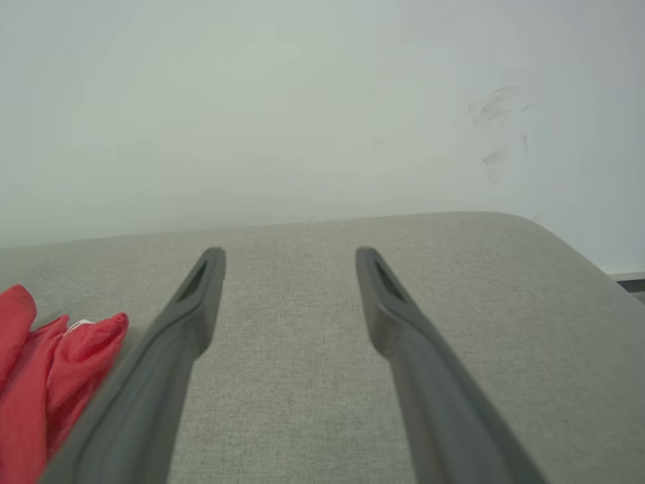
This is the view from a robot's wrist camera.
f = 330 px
Work out which of the surface at x=74, y=78 and the surface at x=552, y=108 is closer to the camera.
Answer: The surface at x=74, y=78
Work out which of the surface at x=580, y=209 and the surface at x=103, y=277 is closer to the camera.
Answer: The surface at x=103, y=277
Estimate how far from the lens the surface at x=577, y=140 is.
Answer: About 63.7 cm
Does the surface at x=332, y=91 sit beyond the 40 cm mark from the camera? Answer yes or no.
Answer: Yes
How far is the surface at x=577, y=140 away from the surface at x=103, y=277?
Answer: About 81.7 cm
For this image, determine the depth of the surface at x=541, y=122.
Answer: About 61.6 cm
Say how far the surface at x=74, y=78 is from the surface at x=541, y=122.
Answer: About 83.3 cm
